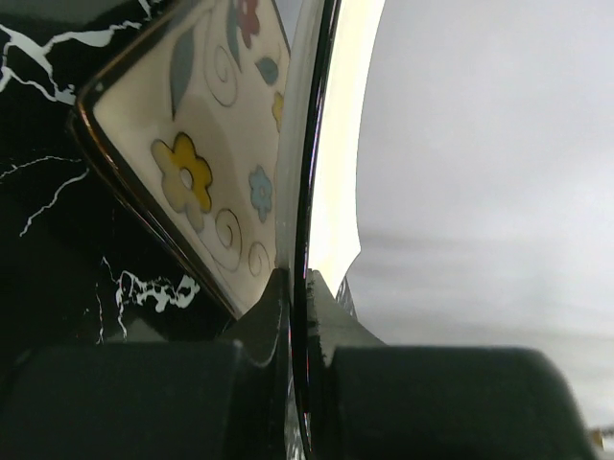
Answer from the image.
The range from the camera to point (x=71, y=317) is 15.0 centimeters.
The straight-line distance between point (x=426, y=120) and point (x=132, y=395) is 40.0 centimeters.
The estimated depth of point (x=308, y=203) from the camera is 10.7 centimeters.
